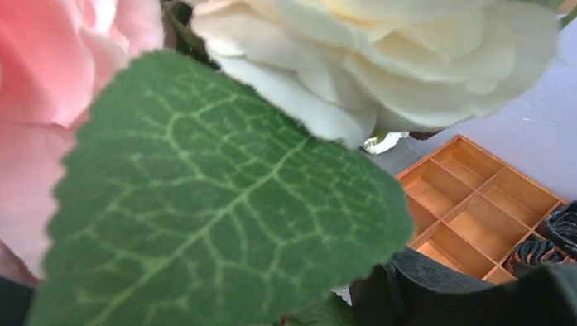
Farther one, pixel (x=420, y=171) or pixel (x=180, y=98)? That's pixel (x=420, y=171).
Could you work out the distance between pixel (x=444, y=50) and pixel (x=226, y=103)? approx 1.7 inches
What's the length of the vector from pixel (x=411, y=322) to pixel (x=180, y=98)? 2.3 inches or so.
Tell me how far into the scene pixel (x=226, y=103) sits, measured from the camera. 2.6 inches or so.
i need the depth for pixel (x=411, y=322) Around 2.6 inches.
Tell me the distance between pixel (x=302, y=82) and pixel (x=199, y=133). Just about 0.9 inches.
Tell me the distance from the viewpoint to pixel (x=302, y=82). I'd estimate 2.8 inches.
